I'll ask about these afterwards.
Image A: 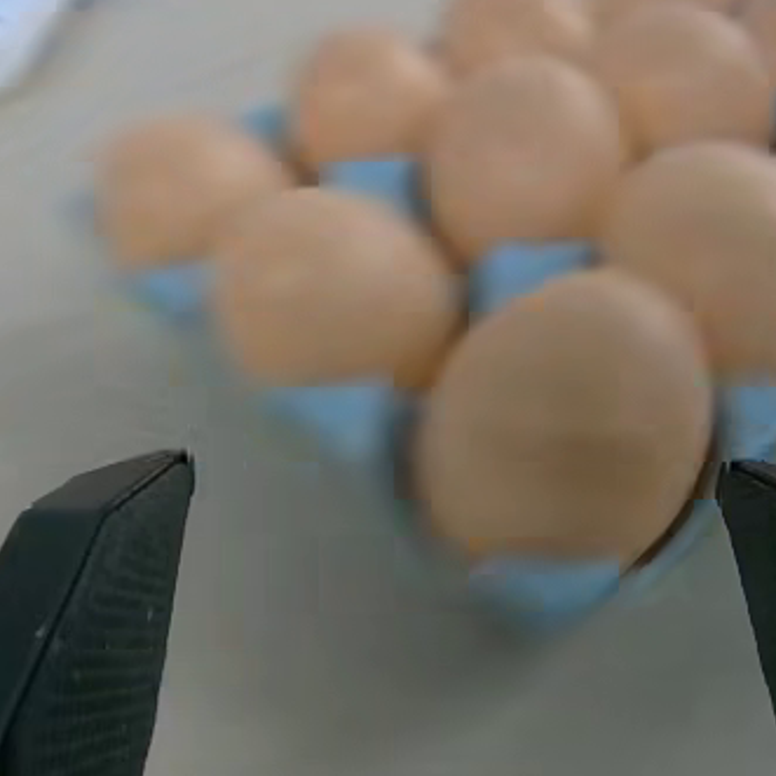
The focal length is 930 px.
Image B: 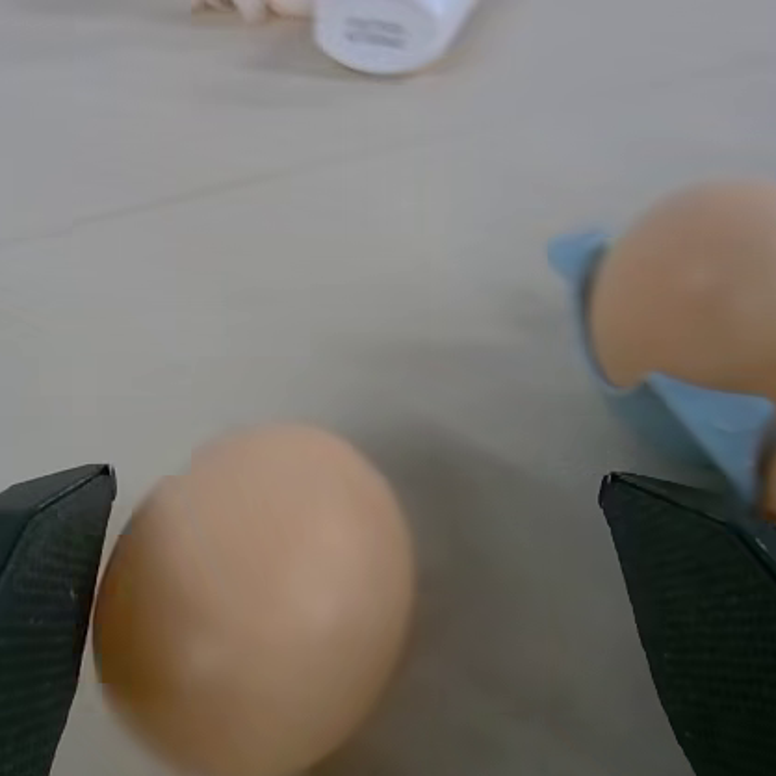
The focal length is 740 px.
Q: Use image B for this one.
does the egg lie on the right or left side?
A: left
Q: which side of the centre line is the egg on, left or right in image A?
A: right
